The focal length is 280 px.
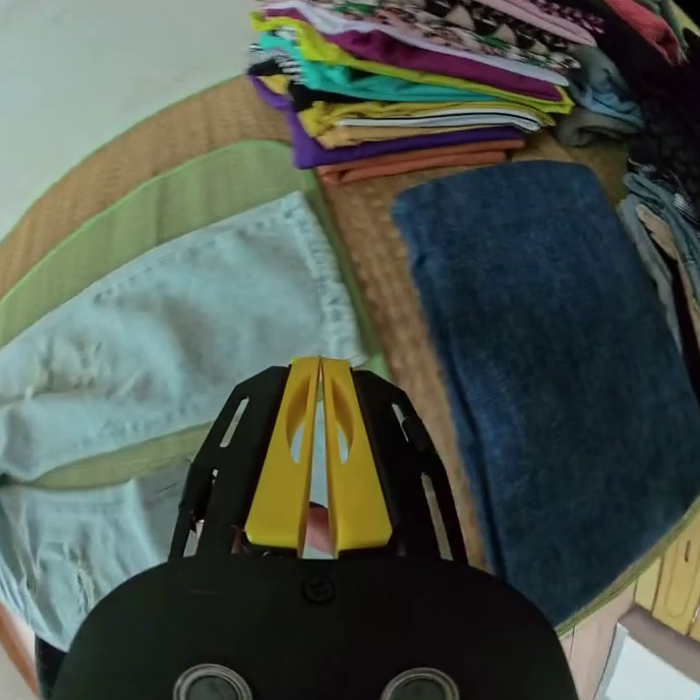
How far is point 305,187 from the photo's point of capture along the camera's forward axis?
31.6 cm

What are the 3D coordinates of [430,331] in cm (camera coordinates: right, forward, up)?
(6.8, 23.4, 1.6)

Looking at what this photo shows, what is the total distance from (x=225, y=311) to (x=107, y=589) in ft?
1.190

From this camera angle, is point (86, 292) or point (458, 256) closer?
point (458, 256)

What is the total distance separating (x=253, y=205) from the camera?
31.1cm

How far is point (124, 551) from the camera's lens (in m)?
0.197

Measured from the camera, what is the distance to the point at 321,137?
0.843 feet

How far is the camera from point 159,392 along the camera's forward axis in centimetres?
25.2

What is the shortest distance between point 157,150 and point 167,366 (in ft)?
1.402

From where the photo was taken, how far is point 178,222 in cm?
31.2

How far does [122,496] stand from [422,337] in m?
0.358

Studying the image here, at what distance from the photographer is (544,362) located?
0.203 m

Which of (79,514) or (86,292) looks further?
(86,292)

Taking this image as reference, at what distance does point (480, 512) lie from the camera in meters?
0.194

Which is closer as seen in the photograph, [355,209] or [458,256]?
[458,256]

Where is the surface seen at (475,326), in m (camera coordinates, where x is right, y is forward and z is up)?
(0.098, 0.213, 0.019)

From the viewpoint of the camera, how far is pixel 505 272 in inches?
8.38

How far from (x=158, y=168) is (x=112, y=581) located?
0.599m

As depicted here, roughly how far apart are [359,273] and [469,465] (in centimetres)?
20.3

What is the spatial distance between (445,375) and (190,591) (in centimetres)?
22.0

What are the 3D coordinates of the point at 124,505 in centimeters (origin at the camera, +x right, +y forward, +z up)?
(-24.2, 21.6, -16.6)
